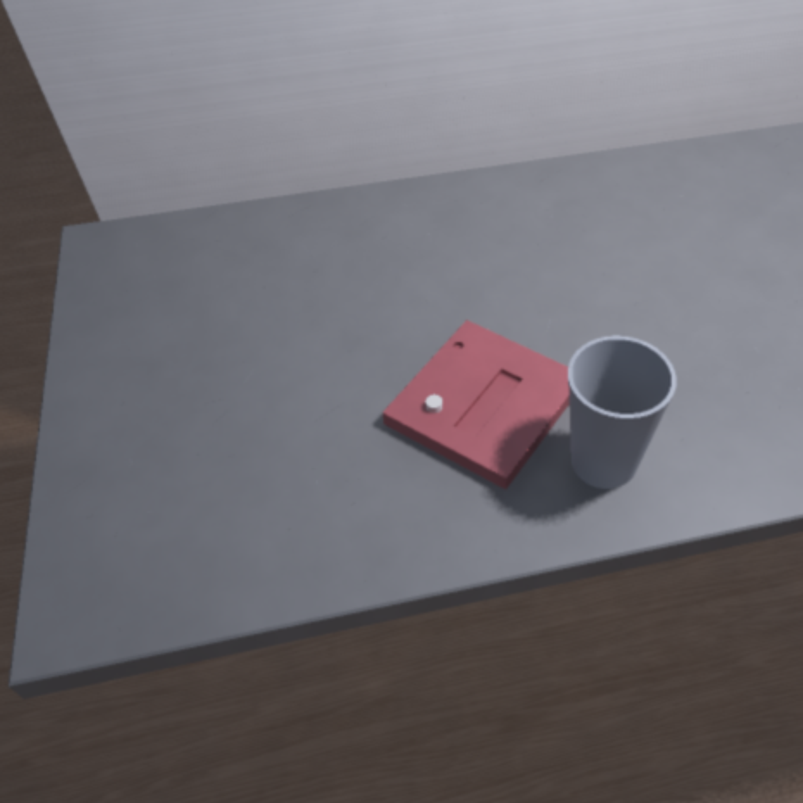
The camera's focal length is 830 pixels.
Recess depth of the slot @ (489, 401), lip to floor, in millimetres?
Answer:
6
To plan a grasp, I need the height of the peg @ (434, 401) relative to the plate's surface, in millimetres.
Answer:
8
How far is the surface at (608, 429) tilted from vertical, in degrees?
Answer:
6
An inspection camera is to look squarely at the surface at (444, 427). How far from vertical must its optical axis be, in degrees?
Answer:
0
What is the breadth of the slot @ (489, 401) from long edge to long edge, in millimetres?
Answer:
23
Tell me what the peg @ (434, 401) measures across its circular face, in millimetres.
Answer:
14
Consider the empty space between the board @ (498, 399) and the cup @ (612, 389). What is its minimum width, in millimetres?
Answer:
25
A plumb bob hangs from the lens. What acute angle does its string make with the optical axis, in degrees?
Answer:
39
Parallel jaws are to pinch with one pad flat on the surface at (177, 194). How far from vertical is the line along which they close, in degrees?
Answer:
90
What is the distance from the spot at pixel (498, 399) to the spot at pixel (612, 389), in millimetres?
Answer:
106
